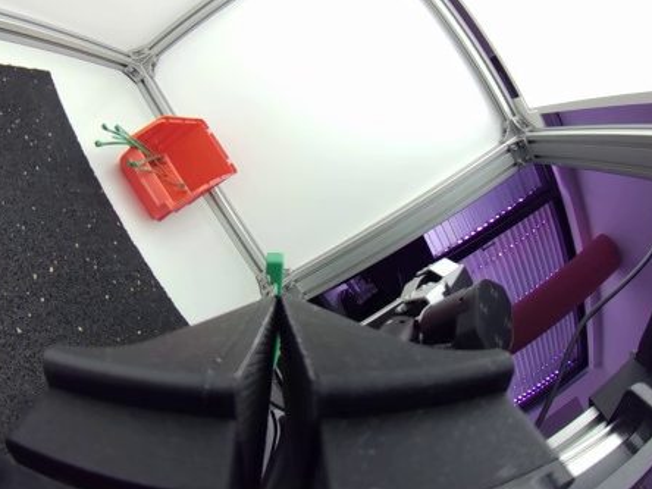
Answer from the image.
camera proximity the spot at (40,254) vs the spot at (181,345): the spot at (181,345)
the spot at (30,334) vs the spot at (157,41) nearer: the spot at (30,334)
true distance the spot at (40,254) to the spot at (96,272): 82 millimeters
